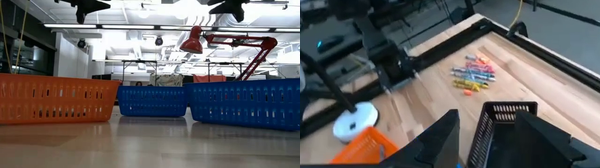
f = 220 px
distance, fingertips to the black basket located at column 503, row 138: 368 millimetres.
